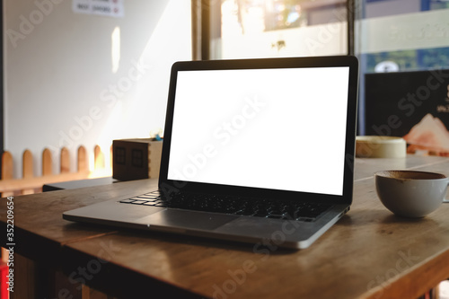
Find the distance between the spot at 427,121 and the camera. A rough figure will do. 77 in
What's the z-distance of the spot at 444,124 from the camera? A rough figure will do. 78 in
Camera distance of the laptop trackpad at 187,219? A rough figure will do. 34 in
